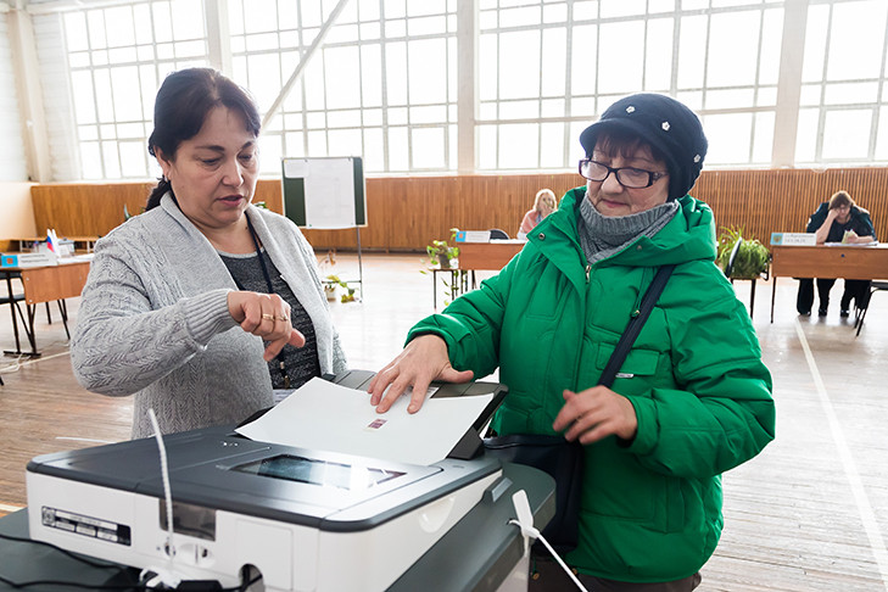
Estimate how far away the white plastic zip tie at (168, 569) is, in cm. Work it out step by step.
Edges: (148, 410), (168, 588)
Real size ~ 14.7 cm
Apparent size = sqrt((168 - 148)**2 + (588 - 410)**2) = 179 px
Focal length ~ 570 px
Distance = focal length * real size / apparent size = 570 * 14.7 / 179 = 46.8 cm
